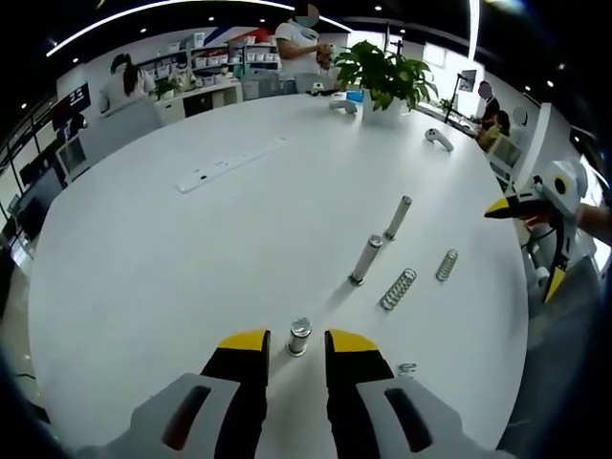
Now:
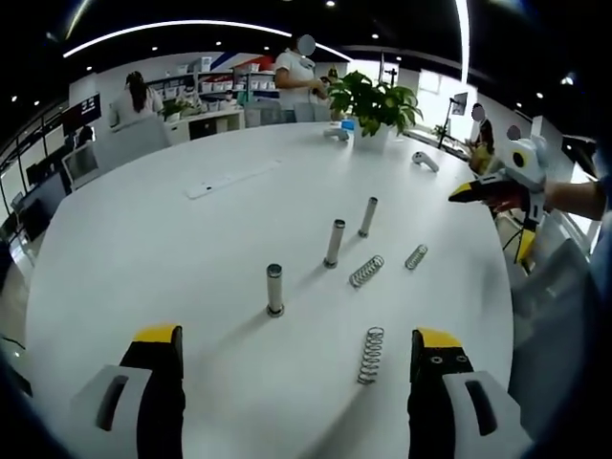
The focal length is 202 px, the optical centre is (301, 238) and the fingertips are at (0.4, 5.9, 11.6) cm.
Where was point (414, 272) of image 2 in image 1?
[446, 283]
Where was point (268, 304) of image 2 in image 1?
[288, 342]
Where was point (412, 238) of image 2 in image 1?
[440, 238]
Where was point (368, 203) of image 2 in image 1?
[400, 203]
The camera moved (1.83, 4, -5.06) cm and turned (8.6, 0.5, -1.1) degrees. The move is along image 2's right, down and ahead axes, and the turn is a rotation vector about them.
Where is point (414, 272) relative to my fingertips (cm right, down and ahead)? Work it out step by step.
Same point in image 1: (446, 283)
Lens distortion: too large to triangulate
Estimated depth: about 23.2 cm
Right of the camera: about 14.8 cm
Down from the camera: about 4.4 cm
Offset = (right, down, depth) - fingertips = (14.8, 4.4, 23.2) - (0.4, 5.9, 11.6) = (14.4, -1.5, 11.6) cm
Is that point where the fingertips would close? no
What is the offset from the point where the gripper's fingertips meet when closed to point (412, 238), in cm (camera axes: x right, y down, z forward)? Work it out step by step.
Same point in image 1: (440, 238)
Lens distortion: noticeable, but triangulation still works here
With the camera's turn undone = (440, 238) rotated by (-8.6, -0.5, 1.1) degrees = (439, 271)
Parallax in y = 271 - 238 = 33 px
Pixels from centre = 271 - 238 = 33 px
Depth = (focal length * move down - pixels from centre * move ahead) / parallax = (202 * 4 - 33 * (-5.06)) / 33 = (808 - (-166.98)) / 33 = 974.98 / 33 = 29.5 cm
Right of the camera: about 18.2 cm
Down from the camera: about 0.0 cm
Offset = (right, down, depth) - fingertips = (18.2, 0.0, 29.5) - (0.4, 5.9, 11.6) = (17.8, -5.9, 17.9) cm
Is that point where the fingertips would close? no
